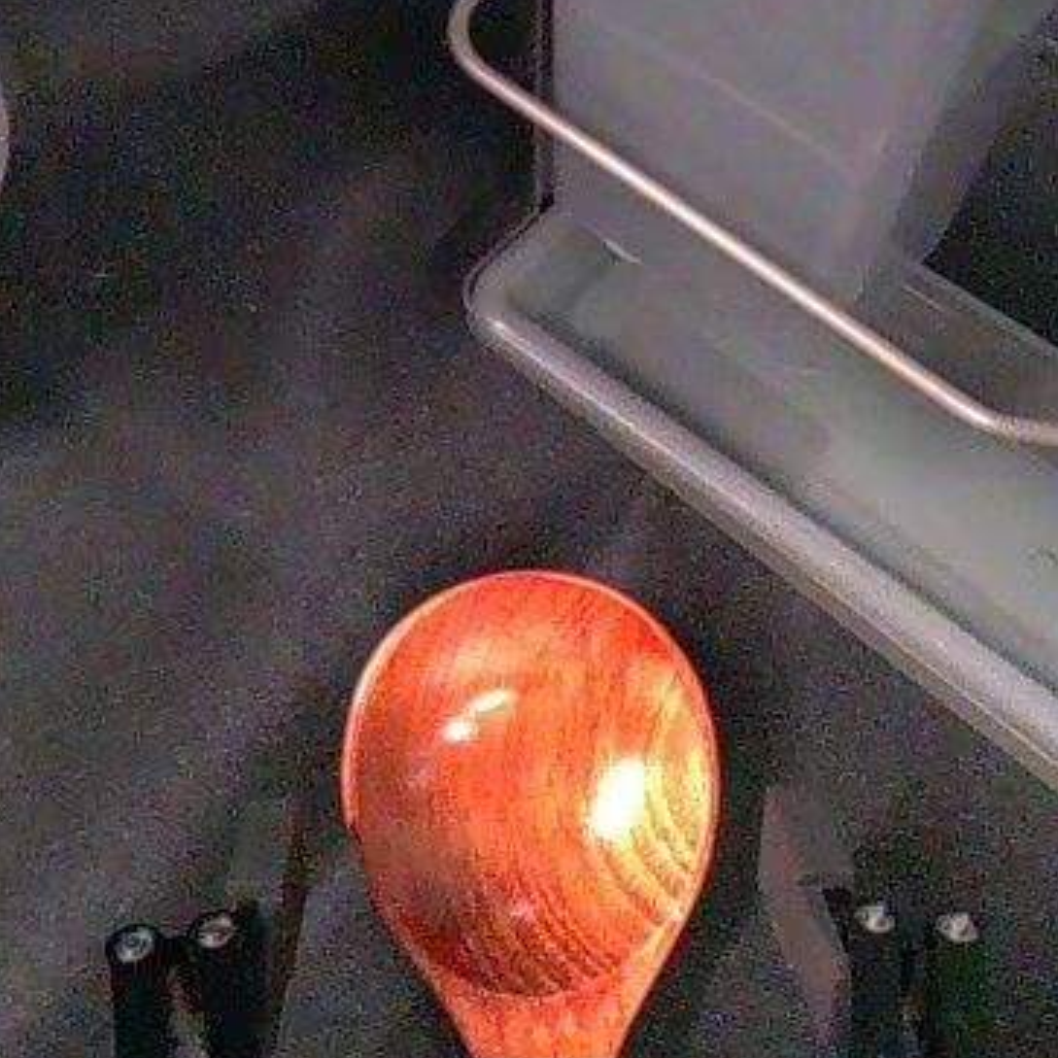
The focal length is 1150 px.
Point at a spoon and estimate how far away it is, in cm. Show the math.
Position in the image: (531, 741)
Endpoints: (345, 817), (715, 817)
Size in pixels = 715 - 345 = 370 px
True size ≈ 5.8 cm
Depth = focal length · true size / size in pixels = 1150 · 5.8 / 370 = 18.0 cm
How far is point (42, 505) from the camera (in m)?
0.235
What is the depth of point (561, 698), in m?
0.189
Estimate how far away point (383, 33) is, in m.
0.283
